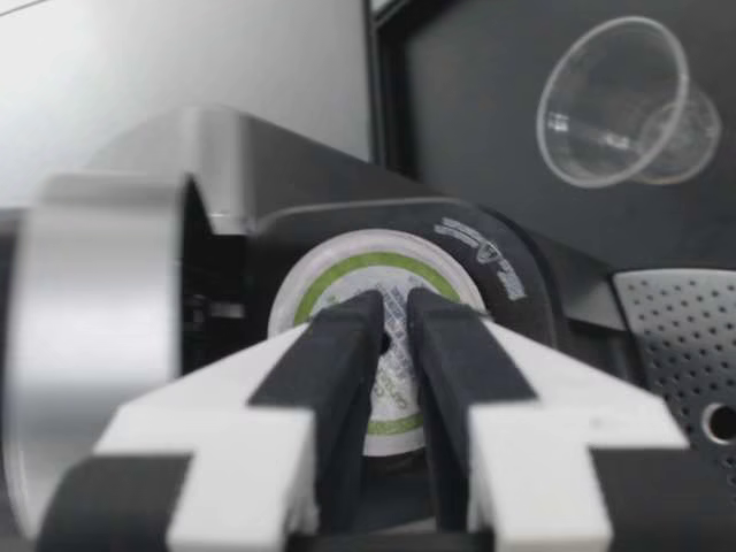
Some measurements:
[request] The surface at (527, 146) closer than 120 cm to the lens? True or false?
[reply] true
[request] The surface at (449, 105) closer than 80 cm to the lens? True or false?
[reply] true
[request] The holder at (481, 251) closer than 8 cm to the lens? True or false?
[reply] false
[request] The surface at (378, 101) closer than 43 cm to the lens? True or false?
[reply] false
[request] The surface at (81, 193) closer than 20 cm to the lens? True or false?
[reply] true
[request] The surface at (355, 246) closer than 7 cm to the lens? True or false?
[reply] false
